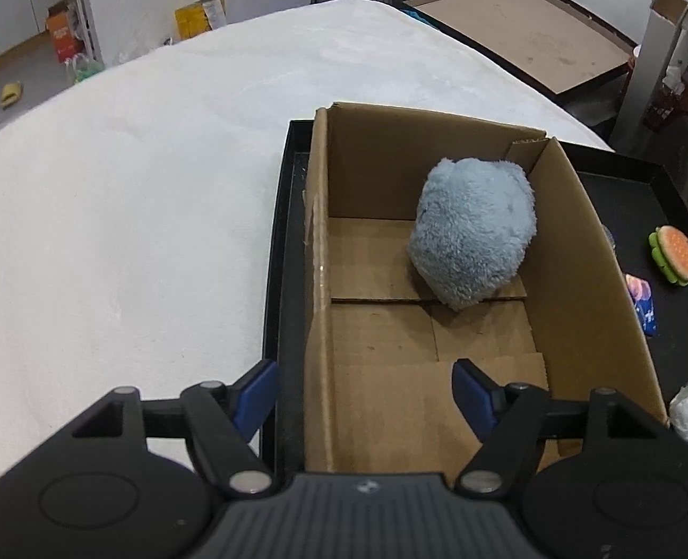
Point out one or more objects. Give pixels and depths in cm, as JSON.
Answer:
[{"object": "framed board", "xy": [525, 35], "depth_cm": 54.7}, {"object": "open cardboard box", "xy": [318, 343], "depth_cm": 13.6}, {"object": "burger plush", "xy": [674, 254], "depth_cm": 26.7}, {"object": "fluffy grey-blue plush", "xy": [470, 232], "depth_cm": 19.3}]

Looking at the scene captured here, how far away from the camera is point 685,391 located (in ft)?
0.70

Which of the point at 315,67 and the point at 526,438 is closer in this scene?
the point at 526,438

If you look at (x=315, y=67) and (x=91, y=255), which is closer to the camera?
(x=91, y=255)

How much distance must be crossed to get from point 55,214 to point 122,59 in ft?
3.85

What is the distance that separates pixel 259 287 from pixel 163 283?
72 millimetres

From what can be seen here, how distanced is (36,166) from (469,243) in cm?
44.4

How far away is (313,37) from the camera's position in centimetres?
47.6

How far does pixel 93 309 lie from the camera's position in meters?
0.25

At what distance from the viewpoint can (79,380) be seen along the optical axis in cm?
21.8

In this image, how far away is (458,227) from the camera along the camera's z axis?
19.5 centimetres

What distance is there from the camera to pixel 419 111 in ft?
0.69

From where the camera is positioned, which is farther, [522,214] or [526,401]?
[522,214]

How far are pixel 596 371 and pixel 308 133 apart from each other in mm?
277

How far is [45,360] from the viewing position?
221 mm

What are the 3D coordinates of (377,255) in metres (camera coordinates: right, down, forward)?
(0.022, -0.016, 0.265)

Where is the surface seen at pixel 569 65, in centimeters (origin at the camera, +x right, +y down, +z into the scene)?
(37.2, -35.7, 51.1)

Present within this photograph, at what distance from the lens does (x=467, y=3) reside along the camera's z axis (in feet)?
1.94
